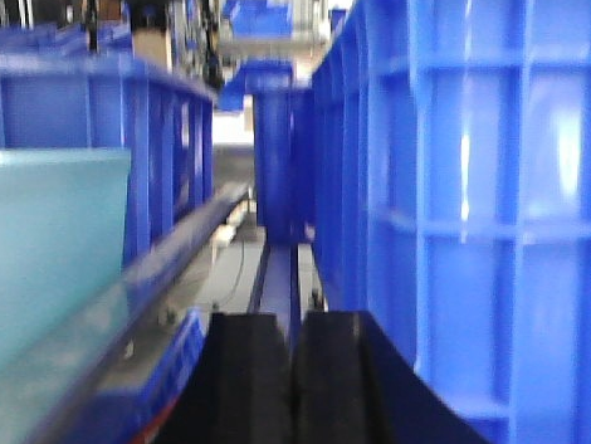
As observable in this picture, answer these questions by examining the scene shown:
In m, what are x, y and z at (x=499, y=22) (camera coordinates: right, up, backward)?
(0.064, 0.063, -0.192)

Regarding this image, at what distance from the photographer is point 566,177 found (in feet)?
0.658

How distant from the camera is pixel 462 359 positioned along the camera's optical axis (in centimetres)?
21.1

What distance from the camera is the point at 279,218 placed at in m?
0.664

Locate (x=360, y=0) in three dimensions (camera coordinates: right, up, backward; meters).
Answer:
(0.025, 0.085, -0.235)

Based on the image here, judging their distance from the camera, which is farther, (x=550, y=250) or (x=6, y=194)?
(x=6, y=194)

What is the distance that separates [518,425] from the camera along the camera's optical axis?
0.212 meters

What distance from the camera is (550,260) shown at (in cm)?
20.2

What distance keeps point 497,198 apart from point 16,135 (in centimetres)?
39.1

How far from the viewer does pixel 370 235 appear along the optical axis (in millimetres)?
248

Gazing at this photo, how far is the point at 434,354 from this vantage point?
21.1 cm

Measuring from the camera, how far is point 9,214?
27.5cm

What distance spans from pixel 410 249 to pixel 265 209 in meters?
0.467

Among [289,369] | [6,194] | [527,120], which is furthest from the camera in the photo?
[6,194]

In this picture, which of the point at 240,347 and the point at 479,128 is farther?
the point at 479,128

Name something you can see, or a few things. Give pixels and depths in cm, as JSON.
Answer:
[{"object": "dark blue ribbed bin", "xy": [514, 206], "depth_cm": 19.7}]
